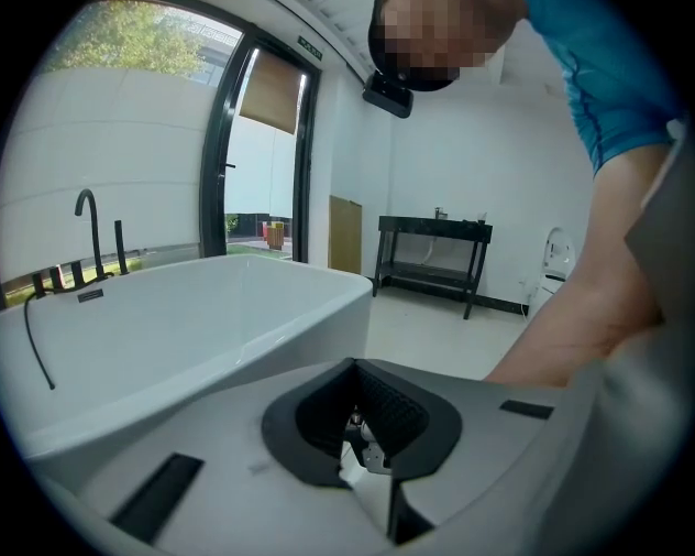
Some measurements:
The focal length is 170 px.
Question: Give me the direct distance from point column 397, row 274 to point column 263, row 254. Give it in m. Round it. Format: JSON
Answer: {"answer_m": 1.3}

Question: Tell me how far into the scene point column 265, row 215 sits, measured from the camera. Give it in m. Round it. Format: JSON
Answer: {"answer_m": 1.3}

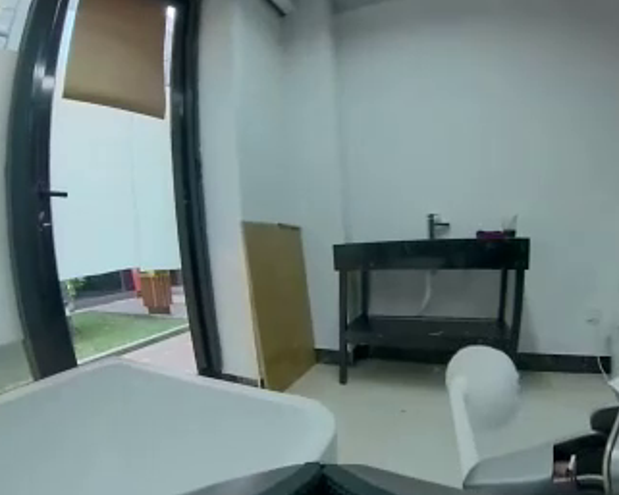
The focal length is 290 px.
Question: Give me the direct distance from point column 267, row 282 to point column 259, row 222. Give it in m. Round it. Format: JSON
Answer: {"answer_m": 0.3}

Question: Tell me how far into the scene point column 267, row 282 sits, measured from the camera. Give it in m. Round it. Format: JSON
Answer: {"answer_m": 1.7}

